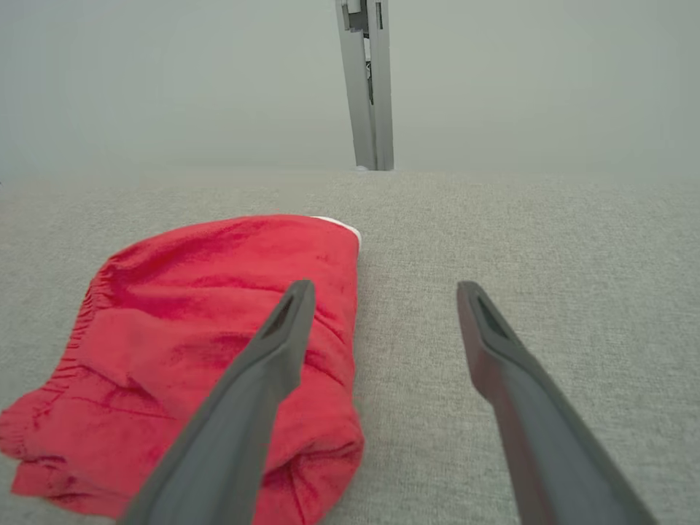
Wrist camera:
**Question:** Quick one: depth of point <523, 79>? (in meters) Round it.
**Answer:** 0.53

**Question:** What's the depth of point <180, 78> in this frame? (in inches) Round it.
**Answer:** 26

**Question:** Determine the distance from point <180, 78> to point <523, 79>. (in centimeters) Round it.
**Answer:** 59

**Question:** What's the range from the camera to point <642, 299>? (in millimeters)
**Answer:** 201

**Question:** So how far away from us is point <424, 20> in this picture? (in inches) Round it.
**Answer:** 21

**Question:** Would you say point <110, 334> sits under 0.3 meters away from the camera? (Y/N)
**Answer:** Y

